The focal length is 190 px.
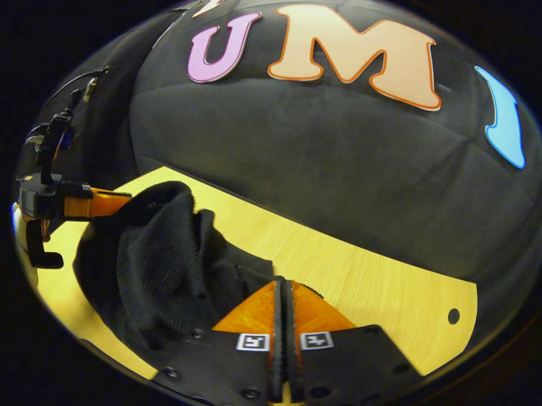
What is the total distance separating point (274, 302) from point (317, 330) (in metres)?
0.037

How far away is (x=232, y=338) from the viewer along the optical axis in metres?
0.055

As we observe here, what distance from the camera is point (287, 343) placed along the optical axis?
59mm

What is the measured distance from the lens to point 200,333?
0.185 ft

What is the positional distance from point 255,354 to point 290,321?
3.6 cm

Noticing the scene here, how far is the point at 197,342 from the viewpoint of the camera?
49 millimetres

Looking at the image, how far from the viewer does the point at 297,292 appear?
11.1 centimetres

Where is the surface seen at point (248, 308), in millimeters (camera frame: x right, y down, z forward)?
(-14, 69, 91)

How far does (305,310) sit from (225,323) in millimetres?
45

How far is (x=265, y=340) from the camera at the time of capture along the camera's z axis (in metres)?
0.054

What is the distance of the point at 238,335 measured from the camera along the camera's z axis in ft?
0.189

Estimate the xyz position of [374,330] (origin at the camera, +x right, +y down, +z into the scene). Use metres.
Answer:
(0.044, 0.060, 0.052)

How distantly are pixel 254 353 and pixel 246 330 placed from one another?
0.077 ft

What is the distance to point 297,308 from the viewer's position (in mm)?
90

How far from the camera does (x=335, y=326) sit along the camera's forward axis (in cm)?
6.7

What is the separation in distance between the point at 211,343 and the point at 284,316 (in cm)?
4.6

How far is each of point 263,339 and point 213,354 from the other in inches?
0.90

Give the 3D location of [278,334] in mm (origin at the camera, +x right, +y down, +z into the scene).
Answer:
(2, 66, 63)
